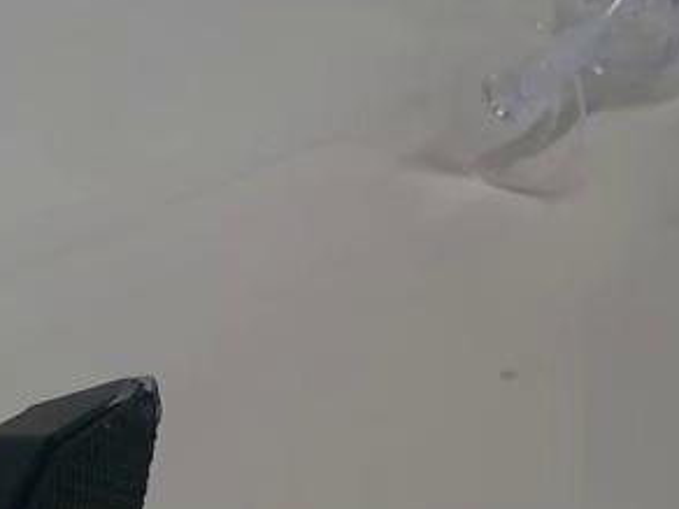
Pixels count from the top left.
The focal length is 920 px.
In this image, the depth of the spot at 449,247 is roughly 32.0 cm.
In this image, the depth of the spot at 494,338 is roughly 27.4 cm.
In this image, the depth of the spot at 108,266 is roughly 32.4 cm.
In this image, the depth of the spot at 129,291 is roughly 31.0 cm.
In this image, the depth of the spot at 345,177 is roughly 36.9 cm.
